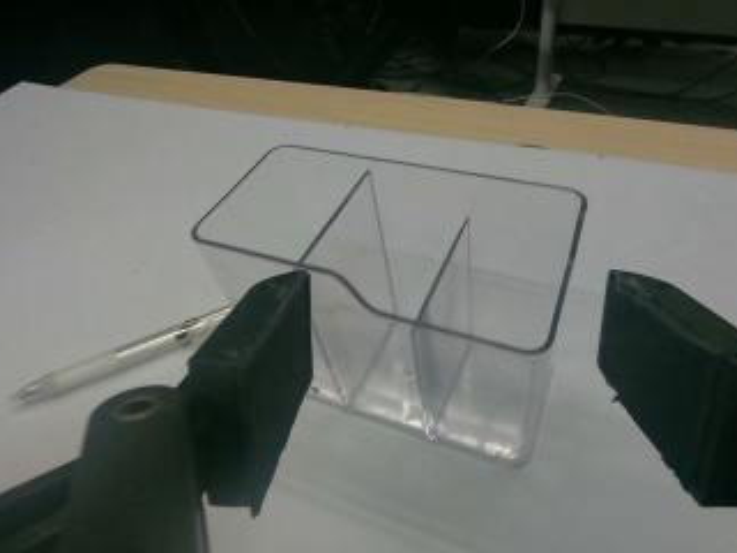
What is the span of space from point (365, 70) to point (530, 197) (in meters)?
1.78

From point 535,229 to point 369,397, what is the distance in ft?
0.32

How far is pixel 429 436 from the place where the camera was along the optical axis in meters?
0.22

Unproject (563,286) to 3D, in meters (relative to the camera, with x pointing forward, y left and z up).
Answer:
(0.160, -0.064, -0.003)

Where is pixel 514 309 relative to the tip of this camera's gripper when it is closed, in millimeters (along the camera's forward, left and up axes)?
(150, -60, -11)

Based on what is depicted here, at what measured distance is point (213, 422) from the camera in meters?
0.07

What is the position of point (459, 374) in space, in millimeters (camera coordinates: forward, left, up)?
(169, -31, -33)

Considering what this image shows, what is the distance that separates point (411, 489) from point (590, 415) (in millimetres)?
86

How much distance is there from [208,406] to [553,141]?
1.287 ft

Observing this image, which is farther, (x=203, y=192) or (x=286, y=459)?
(x=203, y=192)

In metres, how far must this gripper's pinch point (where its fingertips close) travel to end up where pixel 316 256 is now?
0.09

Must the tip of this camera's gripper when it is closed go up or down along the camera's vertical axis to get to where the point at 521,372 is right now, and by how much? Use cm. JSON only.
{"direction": "down", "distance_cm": 2.3}

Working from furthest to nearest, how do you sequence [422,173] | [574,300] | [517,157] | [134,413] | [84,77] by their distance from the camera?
[84,77] → [517,157] → [574,300] → [422,173] → [134,413]

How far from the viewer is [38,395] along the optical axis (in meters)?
0.27

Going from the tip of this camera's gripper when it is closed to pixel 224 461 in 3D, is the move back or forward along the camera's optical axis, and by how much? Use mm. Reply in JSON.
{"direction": "back", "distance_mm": 41}

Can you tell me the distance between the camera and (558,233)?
7.29 inches

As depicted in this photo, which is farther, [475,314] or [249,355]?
[475,314]

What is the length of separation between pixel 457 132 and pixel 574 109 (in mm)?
1278

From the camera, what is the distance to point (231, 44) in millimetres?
1515

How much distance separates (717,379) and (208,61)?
68.82 inches

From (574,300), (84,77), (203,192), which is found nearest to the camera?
(574,300)

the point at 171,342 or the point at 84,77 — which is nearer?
the point at 171,342

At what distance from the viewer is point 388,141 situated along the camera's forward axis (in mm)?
393

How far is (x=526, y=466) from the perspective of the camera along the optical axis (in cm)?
20.6

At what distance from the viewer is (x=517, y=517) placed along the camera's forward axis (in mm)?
193

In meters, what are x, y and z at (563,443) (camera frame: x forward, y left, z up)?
(0.210, -0.084, -0.072)

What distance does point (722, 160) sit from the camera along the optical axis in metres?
0.35
